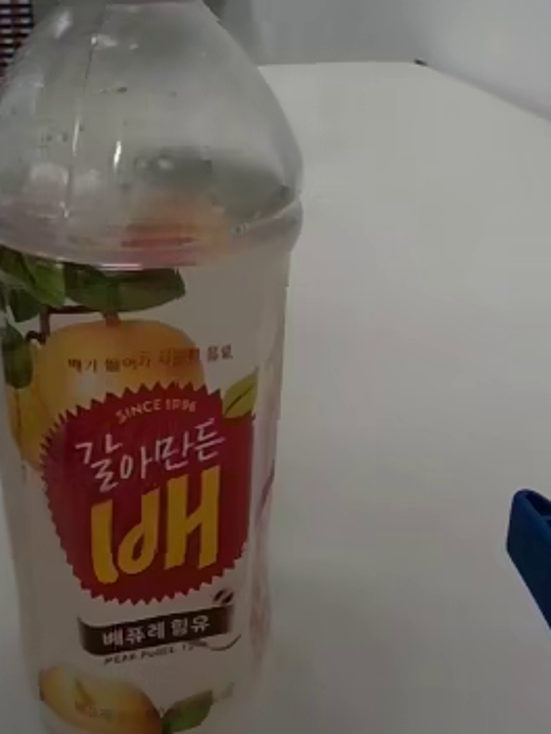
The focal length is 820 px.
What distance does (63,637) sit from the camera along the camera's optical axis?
0.189 meters

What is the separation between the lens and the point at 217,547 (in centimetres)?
18.0

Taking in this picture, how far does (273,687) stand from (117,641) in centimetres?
6.4

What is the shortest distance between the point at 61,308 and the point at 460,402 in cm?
24.8

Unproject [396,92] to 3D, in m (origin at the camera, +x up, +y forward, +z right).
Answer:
(0.280, 0.824, 0.123)

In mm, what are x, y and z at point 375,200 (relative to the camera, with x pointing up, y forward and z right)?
(114, 561, 68)

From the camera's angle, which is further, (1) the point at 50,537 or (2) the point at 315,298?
(2) the point at 315,298

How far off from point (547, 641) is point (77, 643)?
143 millimetres

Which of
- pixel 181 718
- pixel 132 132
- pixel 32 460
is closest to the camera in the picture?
pixel 132 132

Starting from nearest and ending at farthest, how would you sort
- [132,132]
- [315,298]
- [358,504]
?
1. [132,132]
2. [358,504]
3. [315,298]

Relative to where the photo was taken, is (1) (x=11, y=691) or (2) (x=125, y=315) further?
(1) (x=11, y=691)

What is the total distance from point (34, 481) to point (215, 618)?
0.055m

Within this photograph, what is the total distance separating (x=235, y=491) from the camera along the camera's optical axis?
175 millimetres

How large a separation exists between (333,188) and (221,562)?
433 mm

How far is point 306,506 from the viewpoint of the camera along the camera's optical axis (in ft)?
0.976

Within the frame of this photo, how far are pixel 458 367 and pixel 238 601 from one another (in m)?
0.215

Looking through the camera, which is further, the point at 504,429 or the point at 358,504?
the point at 504,429

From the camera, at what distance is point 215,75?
0.140 m

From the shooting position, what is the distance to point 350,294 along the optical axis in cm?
43.8

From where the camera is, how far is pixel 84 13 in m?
0.134

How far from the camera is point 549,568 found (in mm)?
133

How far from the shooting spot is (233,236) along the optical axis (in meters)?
0.143

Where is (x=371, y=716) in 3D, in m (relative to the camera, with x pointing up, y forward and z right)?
(-0.093, 0.229, 0.025)
